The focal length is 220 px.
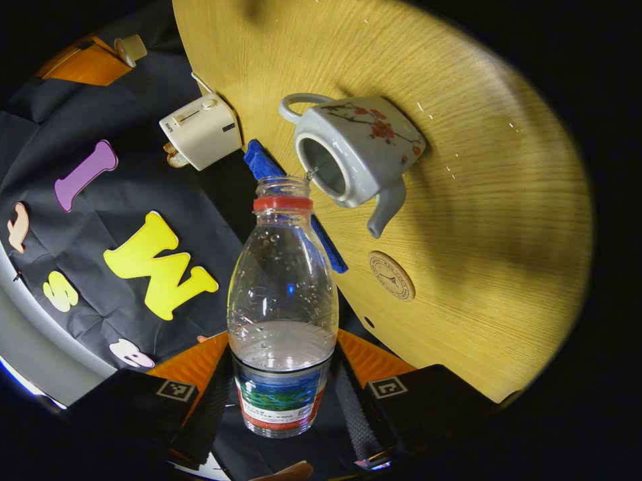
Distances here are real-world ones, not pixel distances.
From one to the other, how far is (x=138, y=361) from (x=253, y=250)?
1029 millimetres

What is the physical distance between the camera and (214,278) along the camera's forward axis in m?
0.535

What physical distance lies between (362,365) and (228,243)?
51.8 centimetres

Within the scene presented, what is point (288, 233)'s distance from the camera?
9.2 centimetres

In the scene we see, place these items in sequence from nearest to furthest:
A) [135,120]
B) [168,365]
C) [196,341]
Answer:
[168,365], [135,120], [196,341]

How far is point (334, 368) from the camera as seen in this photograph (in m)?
0.096

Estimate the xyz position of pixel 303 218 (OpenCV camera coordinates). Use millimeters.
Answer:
(-8, -11, 96)

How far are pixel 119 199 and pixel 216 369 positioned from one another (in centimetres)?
63.0

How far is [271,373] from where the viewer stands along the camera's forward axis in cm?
7.7

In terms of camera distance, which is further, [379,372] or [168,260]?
[168,260]

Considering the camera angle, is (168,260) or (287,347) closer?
(287,347)

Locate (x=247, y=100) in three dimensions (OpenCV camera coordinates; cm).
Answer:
(-11.8, -29.3, 28.9)

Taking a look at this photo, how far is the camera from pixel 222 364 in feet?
0.267

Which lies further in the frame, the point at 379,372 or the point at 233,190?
the point at 233,190

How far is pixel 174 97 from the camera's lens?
0.359 m

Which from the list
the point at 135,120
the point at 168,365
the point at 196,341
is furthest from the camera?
the point at 196,341

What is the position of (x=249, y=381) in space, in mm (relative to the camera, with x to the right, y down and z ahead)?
(-32, 80, 78)

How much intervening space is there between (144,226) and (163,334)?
0.445 m

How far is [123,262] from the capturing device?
1.382ft

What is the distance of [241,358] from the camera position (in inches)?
3.18

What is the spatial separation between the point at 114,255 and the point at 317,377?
2.262 feet

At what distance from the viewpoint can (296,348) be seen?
8.3 centimetres
